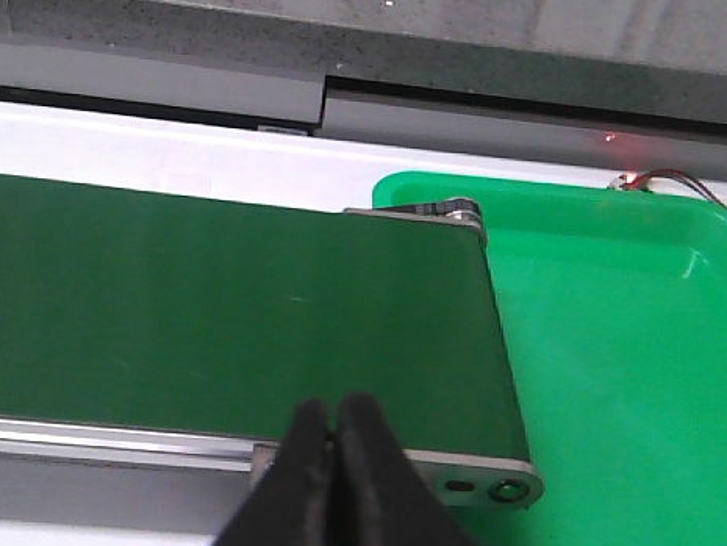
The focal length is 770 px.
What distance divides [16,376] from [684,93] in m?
0.488

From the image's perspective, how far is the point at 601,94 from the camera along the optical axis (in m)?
0.569

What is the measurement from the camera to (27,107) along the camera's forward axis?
0.563 meters

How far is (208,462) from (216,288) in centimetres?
8.5

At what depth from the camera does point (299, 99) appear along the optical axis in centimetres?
57.4

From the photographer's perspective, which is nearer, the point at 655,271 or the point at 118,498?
the point at 118,498

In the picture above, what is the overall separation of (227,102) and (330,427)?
50.5 centimetres

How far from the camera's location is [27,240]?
1.172ft

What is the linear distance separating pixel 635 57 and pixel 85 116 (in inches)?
15.98

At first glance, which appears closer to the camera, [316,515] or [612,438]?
[316,515]

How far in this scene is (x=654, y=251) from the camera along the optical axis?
0.542m

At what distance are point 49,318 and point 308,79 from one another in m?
0.303

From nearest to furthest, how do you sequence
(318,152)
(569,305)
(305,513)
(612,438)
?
(305,513), (612,438), (569,305), (318,152)

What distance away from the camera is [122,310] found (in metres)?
0.334

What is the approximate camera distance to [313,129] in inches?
23.46

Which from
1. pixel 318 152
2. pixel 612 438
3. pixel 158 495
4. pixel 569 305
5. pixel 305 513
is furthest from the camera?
pixel 318 152

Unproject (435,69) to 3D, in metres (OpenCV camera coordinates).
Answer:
(0.052, -0.146, 0.553)

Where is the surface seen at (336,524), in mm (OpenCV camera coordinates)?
(-3, 29, 91)

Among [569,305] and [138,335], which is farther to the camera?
[569,305]

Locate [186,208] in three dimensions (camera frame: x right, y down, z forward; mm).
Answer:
(-91, -33, 393)

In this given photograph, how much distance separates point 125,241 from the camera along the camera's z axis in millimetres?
367

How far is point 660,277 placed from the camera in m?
0.524

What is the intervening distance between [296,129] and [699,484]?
14.43 inches
